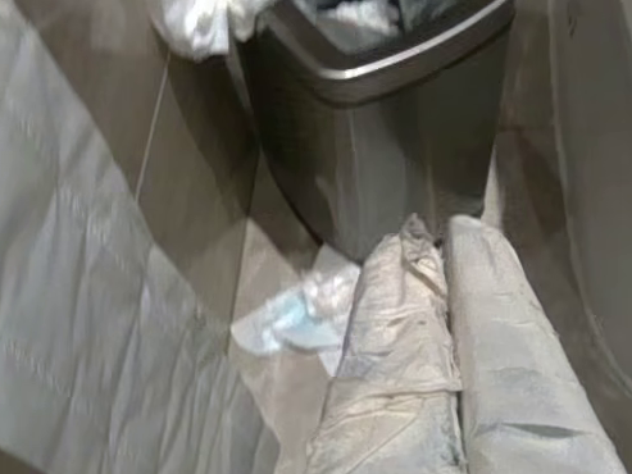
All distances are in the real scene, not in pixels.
The direct distance between point 18,468 and point 166,96 works out to 12.3 inches.
From where the picture was taken, point 323,231 is about 31.9 inches away.
Point 48,7 and point 151,292 differ in depth, and the closer of them is point 151,292.
For point 412,45 versus point 39,218, the deeper object is point 412,45.
The range from the camera to point 18,468 is 16.6 inches.
Point 166,96 sits 25.2 inches from the camera.
